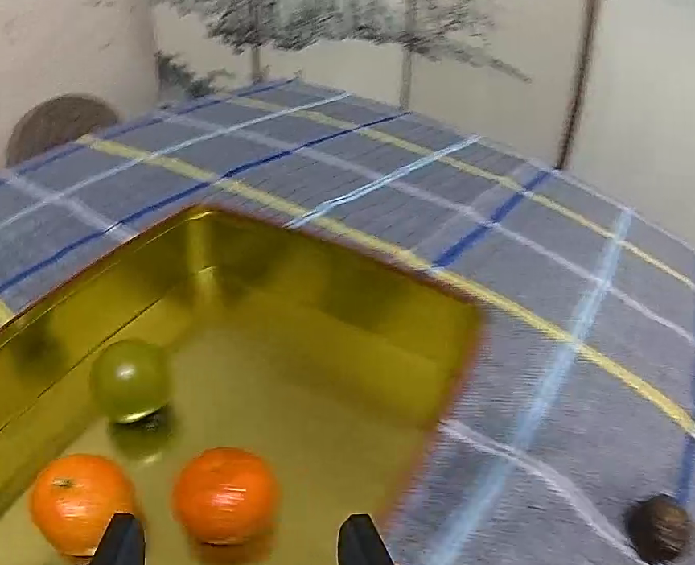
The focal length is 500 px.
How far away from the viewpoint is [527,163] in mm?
561

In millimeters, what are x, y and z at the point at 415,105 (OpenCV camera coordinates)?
(182, -442, 1175)

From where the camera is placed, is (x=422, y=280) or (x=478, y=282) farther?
(x=478, y=282)

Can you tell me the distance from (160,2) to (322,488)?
1787 mm

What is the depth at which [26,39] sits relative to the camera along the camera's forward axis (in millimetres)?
1248

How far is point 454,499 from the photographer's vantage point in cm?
19.2

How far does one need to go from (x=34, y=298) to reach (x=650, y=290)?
47.3cm

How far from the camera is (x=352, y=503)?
186 mm

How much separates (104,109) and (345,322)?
63.52 inches

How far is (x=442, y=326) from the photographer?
9.55 inches

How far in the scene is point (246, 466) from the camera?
16.0 centimetres

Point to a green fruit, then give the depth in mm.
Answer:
(129,380), 188 mm

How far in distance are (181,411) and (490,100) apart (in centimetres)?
96.0

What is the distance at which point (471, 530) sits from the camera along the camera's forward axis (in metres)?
0.180

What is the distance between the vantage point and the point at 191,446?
19.7 cm

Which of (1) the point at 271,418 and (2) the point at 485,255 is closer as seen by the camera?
(1) the point at 271,418

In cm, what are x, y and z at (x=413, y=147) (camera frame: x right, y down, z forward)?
(7.8, -15.2, 53.9)

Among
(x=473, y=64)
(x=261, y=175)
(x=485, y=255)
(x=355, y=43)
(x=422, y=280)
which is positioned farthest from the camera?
(x=355, y=43)

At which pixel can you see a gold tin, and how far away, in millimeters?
(323, 271), 263 millimeters
